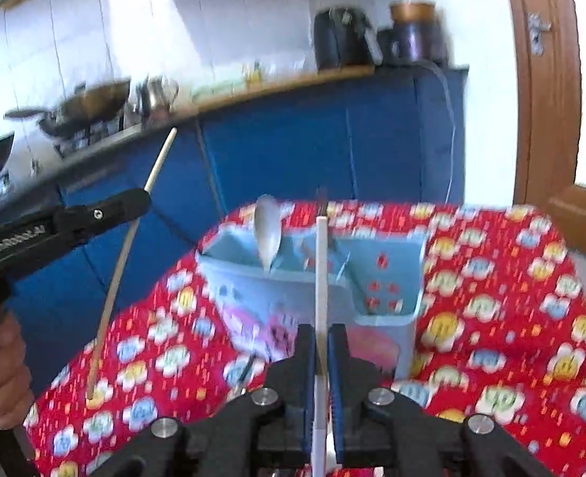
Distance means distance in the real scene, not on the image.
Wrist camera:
A straight line from the point at (411, 182) to the point at (442, 168) would be twenty-three centimetres long.
By my estimate, the point at (371, 337) is twenty-three centimetres from the camera.
From the lens, the point at (364, 329) is about twenty-three centimetres away.
By my estimate, the point at (442, 168) is one hundred thirty-seven centimetres from the camera.
The point at (370, 328) appears at a camera distance of twenty-three centimetres.
The depth at the point at (411, 182) is one hundred twenty-eight centimetres.
With the point at (123, 220) set to zero depth, the point at (218, 407) sits at eight centimetres.
The segment joining the point at (123, 220) and the point at (218, 407) has a length of nineteen centimetres.
